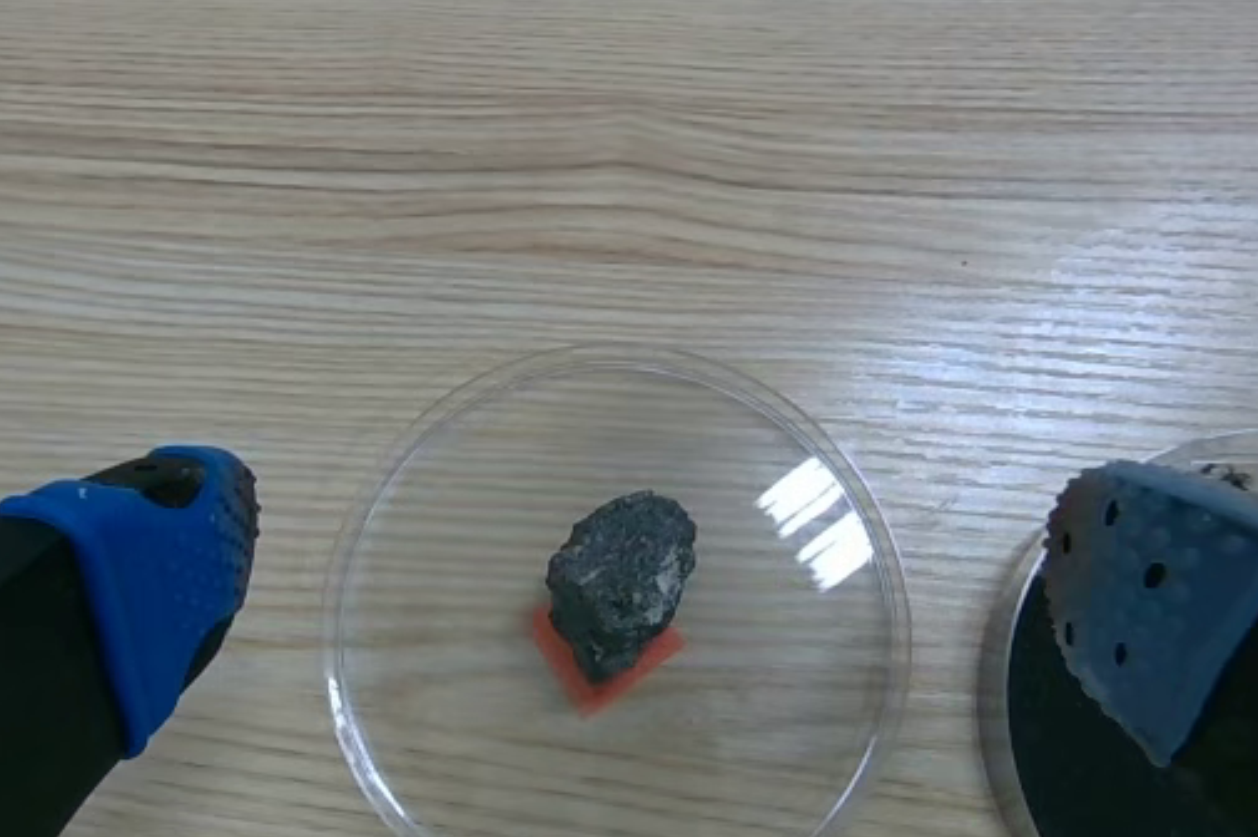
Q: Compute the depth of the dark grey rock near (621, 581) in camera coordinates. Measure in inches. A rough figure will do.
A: The camera is 6in from the dark grey rock near (621, 581).
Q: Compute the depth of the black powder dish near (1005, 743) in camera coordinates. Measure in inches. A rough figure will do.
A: The camera is 6in from the black powder dish near (1005, 743).
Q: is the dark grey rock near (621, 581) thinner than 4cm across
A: Yes
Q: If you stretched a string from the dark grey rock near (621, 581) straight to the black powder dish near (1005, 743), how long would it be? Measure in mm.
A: roughly 67mm
